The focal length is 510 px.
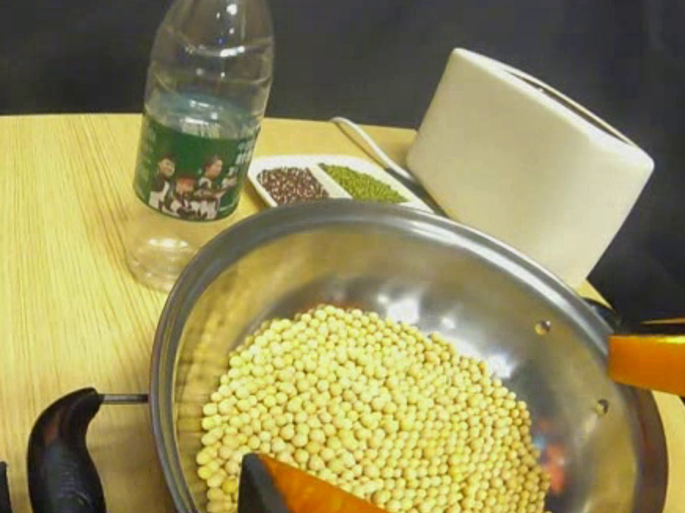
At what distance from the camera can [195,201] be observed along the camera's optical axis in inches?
10.07

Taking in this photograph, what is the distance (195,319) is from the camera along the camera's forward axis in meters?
0.195

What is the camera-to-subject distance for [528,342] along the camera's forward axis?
1.055 ft

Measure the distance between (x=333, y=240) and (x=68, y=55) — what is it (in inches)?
13.63

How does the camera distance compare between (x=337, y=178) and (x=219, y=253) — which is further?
(x=337, y=178)

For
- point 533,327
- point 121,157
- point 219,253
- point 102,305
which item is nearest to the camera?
point 219,253

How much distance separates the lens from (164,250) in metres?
0.278

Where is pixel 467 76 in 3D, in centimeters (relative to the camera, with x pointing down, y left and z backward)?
(-19.0, -14.1, -45.4)

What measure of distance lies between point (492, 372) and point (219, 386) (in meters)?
0.189

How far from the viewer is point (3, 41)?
1.120ft

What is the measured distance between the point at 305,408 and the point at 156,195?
0.152 metres

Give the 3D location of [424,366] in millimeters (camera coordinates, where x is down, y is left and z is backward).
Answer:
(75, -56, -306)

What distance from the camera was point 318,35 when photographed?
1.739 ft

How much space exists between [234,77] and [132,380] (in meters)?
0.187

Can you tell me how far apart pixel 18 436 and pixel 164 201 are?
160mm

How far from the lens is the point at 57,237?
11.57 inches

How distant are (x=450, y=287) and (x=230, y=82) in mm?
198

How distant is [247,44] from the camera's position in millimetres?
219

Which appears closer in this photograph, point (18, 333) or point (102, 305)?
point (18, 333)

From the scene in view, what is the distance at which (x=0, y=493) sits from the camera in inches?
3.99

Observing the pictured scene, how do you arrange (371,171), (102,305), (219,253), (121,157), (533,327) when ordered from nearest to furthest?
(219,253), (102,305), (533,327), (121,157), (371,171)

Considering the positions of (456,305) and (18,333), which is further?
(456,305)

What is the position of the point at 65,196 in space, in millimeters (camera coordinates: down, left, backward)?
(-53, 207, -329)
